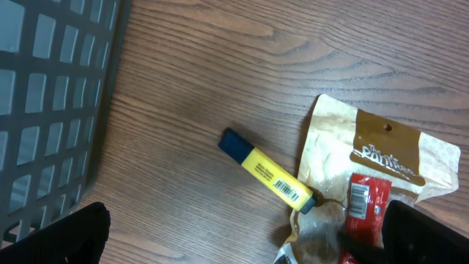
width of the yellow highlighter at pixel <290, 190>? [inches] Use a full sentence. The true width of the yellow highlighter at pixel <290, 190> is 1.0 in.
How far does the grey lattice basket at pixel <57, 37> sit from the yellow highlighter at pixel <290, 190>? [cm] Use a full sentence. The real-world distance between the yellow highlighter at pixel <290, 190> and the grey lattice basket at pixel <57, 37> is approximately 23.0 cm.
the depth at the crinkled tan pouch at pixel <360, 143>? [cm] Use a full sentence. The range from the camera to the crinkled tan pouch at pixel <360, 143> is 23.2 cm.
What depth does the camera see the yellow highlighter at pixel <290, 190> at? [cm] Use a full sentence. In camera coordinates, the yellow highlighter at pixel <290, 190> has a depth of 24.3 cm.
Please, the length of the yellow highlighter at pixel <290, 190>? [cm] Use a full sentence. The real-world length of the yellow highlighter at pixel <290, 190> comes to approximately 11.6 cm.
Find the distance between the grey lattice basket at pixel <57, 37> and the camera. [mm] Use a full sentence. From where the picture was taken, the grey lattice basket at pixel <57, 37> is about 156 mm away.
